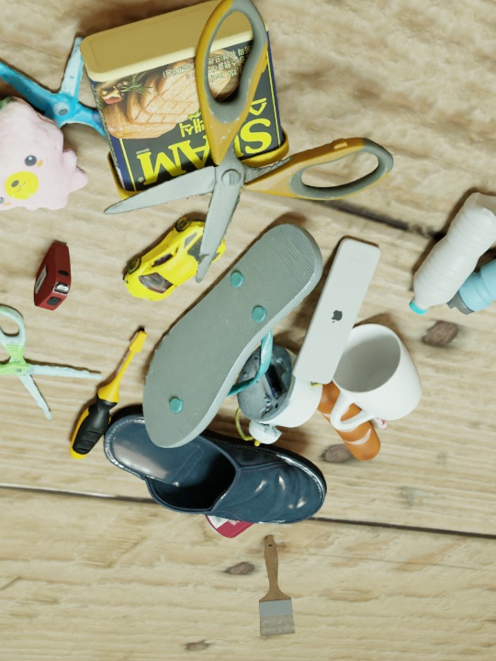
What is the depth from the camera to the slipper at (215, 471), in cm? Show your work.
Opposite edges: (104, 441), (321, 508)
Real size across the line of sight ≈ 25.1 cm
Size in the image = √((321 - 104)² + (508 - 441)²) = 227 px
Focal length ≈ 840 px
Depth = focal length × real size / size in the image = 840 × 25.1 / 227 = 92.9 cm
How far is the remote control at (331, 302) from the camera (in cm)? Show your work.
Opposite edges: (362, 241), (311, 382)
Real size across the line of sight ≈ 14.7 cm
Size in the image = √((362 - 311)² + (382 - 241)²) = 150 px
Depth = focal length × real size / size in the image = 840 × 14.7 / 150 = 82.3 cm
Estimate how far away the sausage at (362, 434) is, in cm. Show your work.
Opposite edges: (323, 386), (375, 456)
Real size across the line of sight ≈ 10.1 cm
Size in the image = √((375 - 323)² + (456 - 386)²) = 87 px
Depth = focal length × real size / size in the image = 840 × 10.1 / 87 = 97.5 cm
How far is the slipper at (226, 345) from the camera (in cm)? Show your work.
Opposite edges: (305, 229), (147, 435)
Real size across the line of sight ≈ 25.2 cm
Size in the image = √((305 - 147)² + (435 - 229)²) = 260 px
Depth = focal length × real size / size in the image = 840 × 25.2 / 260 = 81.4 cm
